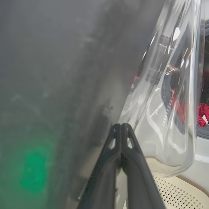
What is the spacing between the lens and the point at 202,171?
0.476 m

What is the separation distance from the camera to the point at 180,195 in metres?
0.533

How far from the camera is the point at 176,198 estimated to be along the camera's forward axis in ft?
1.783

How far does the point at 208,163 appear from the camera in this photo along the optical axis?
17.94 inches

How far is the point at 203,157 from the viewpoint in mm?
469

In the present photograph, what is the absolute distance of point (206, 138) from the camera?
45.5 cm

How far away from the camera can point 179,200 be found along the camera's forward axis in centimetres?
53.7

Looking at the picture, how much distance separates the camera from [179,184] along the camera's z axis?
1.723ft
